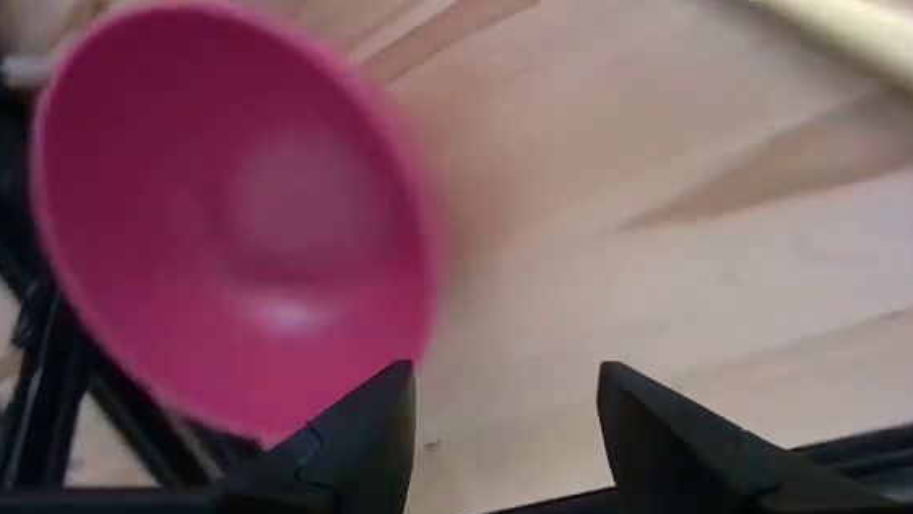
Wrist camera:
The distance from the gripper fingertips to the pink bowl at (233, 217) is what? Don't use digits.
eighteen centimetres

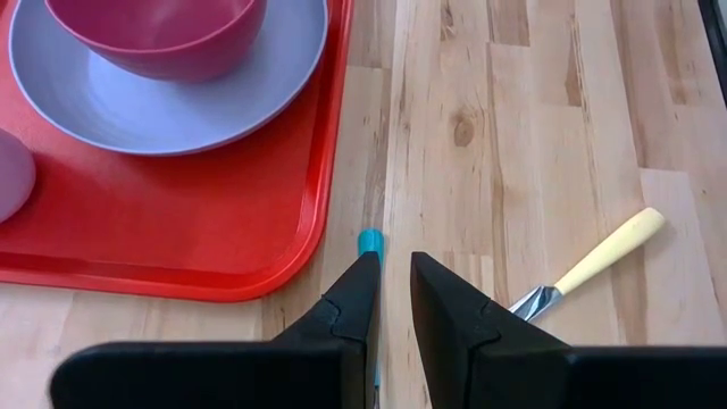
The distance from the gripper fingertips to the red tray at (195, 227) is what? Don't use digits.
twenty-two centimetres

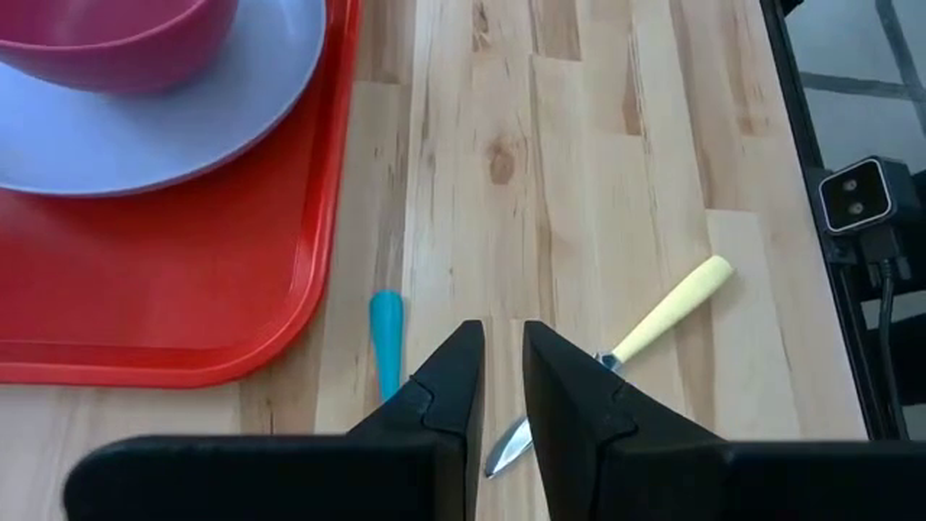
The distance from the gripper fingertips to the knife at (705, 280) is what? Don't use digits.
twenty-five centimetres

